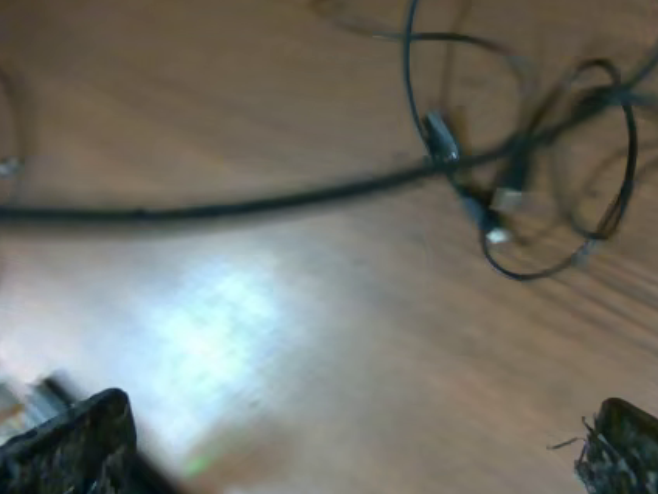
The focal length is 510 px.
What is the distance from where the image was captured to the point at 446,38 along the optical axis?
28.7 cm

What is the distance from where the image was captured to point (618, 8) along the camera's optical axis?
0.767 feet

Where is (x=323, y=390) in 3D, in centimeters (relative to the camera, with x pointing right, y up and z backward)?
(-0.3, -10.2, -36.3)

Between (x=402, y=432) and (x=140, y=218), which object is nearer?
(x=402, y=432)

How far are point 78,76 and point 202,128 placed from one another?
0.184 metres

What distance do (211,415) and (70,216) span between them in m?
0.259

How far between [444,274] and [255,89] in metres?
0.196

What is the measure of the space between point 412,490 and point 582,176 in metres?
0.224

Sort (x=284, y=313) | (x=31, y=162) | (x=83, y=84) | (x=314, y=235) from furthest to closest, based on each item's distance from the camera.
(x=31, y=162)
(x=83, y=84)
(x=284, y=313)
(x=314, y=235)

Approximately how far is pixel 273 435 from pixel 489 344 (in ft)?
0.637

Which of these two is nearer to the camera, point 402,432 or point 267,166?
point 402,432

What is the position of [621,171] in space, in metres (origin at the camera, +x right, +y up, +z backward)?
(0.147, 0.038, -0.240)

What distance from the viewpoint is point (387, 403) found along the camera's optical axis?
0.333 meters

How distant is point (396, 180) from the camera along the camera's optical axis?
1.031 feet

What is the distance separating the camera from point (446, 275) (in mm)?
300

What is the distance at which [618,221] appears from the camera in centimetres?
24.3

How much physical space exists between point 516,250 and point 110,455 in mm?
235

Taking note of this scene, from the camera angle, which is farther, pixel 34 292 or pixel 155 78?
pixel 34 292

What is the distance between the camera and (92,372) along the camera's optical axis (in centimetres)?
53.6

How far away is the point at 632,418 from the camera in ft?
0.261

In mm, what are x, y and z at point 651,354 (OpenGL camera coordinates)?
(161, -54, -240)

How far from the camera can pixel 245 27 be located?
0.374m

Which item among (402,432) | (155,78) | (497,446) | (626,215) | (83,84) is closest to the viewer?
(626,215)
